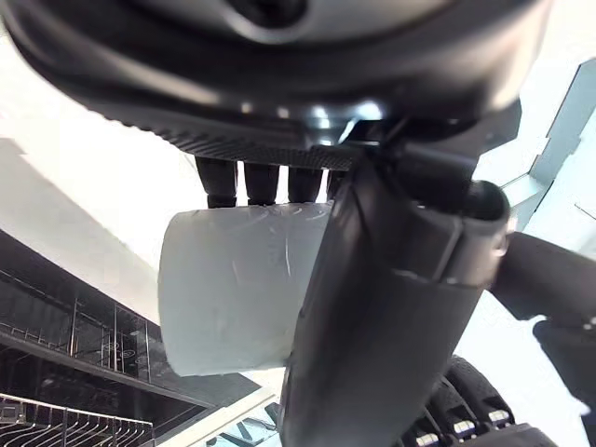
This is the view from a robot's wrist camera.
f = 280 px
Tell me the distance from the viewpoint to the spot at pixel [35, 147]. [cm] 16.4 cm
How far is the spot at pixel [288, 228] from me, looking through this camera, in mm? 102 mm
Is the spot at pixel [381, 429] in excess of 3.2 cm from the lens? yes
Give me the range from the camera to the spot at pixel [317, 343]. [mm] 65 mm
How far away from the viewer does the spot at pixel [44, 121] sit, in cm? 17.9 cm
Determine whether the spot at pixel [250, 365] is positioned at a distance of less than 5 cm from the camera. no
